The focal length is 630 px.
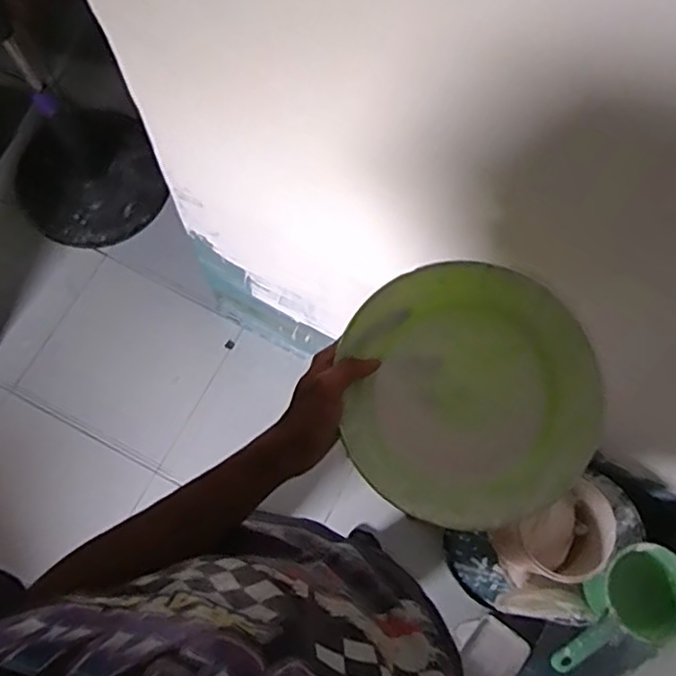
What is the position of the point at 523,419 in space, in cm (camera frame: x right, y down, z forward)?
(15.7, 6.9, 53.1)

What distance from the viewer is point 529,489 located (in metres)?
0.514

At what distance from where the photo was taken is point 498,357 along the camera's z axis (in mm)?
542

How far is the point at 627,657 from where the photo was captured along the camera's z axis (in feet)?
3.437

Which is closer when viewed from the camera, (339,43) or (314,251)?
(339,43)

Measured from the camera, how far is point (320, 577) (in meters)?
0.419

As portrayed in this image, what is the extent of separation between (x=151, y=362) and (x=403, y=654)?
1.357 m

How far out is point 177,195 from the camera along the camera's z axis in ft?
3.304

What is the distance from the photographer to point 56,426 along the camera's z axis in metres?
1.603

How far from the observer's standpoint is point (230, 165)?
108.7 centimetres

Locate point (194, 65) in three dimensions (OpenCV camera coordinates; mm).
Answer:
(-228, -432, 994)

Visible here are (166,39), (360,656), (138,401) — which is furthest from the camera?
(138,401)

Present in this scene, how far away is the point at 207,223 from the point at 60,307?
736 mm

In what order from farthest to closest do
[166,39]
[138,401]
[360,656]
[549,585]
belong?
[138,401], [549,585], [166,39], [360,656]

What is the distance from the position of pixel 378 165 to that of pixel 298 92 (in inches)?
7.10

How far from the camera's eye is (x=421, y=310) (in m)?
0.546

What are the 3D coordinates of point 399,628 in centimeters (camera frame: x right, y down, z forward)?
(4.0, 18.9, 40.9)

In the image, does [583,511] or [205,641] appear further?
[583,511]

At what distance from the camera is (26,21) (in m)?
1.600

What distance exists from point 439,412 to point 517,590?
68.9cm

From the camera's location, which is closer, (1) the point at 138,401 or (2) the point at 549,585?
(2) the point at 549,585

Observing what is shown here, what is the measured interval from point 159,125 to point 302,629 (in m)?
0.920

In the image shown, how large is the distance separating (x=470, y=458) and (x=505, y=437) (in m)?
0.035
